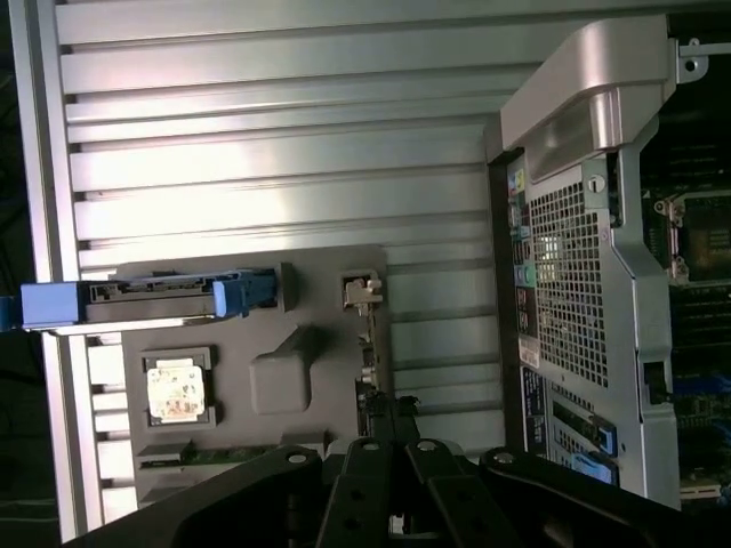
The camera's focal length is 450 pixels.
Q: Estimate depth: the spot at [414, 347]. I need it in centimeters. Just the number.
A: 37.2
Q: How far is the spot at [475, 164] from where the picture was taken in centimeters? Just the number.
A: 36.5
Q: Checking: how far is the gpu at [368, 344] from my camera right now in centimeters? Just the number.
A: 31.7
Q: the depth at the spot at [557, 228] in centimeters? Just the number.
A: 27.5
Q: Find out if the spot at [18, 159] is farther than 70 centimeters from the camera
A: yes
